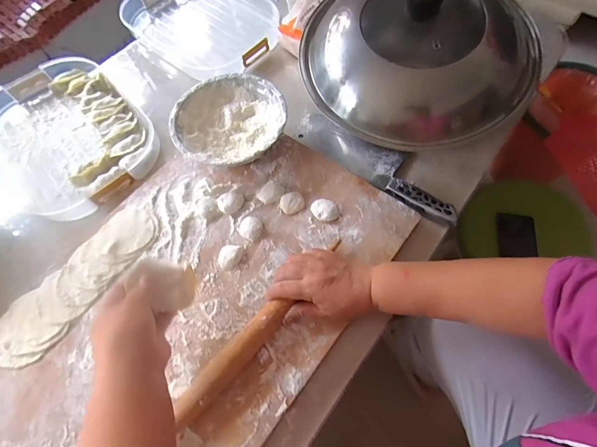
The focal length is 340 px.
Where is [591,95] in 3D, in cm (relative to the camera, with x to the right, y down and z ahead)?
(65.5, -28.7, 69.4)

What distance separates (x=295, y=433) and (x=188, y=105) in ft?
1.523

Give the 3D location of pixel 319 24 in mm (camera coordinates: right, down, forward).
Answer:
(32, -283, 476)

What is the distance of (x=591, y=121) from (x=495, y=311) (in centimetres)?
42.9

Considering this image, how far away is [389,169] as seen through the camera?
496 millimetres

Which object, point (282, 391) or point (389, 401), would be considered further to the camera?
point (389, 401)

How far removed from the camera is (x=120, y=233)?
48.2 cm

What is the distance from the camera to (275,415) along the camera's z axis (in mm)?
370

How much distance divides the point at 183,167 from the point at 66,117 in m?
0.258

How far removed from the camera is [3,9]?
875mm

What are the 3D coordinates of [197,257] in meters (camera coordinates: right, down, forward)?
(-0.131, 0.046, 0.461)

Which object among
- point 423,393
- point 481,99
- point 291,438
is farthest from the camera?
point 423,393

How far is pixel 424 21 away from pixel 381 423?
791mm

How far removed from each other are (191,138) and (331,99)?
20.8cm

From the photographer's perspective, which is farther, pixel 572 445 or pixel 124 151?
pixel 124 151

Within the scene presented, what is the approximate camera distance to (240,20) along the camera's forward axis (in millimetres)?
692

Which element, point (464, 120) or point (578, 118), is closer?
point (464, 120)

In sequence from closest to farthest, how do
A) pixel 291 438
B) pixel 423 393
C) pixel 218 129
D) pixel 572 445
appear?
pixel 572 445 → pixel 291 438 → pixel 218 129 → pixel 423 393

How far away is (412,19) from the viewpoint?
39.8 cm

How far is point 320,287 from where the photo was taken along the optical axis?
371mm

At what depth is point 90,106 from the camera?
0.595 m

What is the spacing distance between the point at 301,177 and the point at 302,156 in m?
0.036

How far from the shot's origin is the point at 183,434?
14.77 inches
